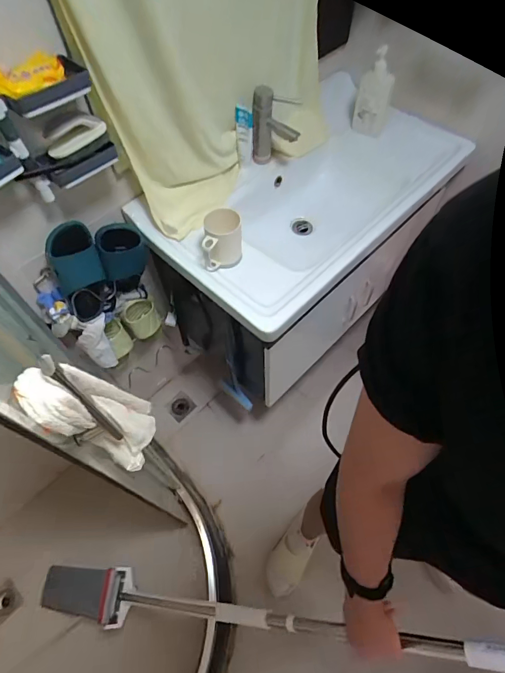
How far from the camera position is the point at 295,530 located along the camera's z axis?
126.2 centimetres

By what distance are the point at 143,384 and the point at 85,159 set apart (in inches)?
36.54

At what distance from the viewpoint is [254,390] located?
1316 millimetres

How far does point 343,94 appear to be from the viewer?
1.070 metres

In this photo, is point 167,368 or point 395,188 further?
point 167,368

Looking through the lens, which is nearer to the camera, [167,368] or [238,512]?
[238,512]

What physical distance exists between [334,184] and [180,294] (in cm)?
55.5

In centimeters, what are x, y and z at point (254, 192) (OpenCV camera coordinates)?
(0.6, -36.7, 100.3)

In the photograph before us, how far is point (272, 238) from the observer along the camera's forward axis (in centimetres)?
106.5

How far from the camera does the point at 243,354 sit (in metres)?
1.318

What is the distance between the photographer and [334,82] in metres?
1.026

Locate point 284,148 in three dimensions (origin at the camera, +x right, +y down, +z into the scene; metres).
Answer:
(0.084, -0.498, 1.043)

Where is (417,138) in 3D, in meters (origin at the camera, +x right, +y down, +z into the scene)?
(0.431, -0.517, 1.027)

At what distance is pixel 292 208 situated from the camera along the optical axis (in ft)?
3.535

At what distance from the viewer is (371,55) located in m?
0.894

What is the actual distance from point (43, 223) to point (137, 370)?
53.6 cm

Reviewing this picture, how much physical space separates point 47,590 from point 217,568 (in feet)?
1.844

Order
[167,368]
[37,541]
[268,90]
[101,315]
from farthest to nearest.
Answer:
1. [167,368]
2. [37,541]
3. [101,315]
4. [268,90]

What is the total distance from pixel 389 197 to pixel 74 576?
4.706 ft

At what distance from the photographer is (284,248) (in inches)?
42.43

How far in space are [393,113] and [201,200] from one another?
0.551 metres

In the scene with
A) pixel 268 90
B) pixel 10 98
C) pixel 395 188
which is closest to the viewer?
pixel 10 98
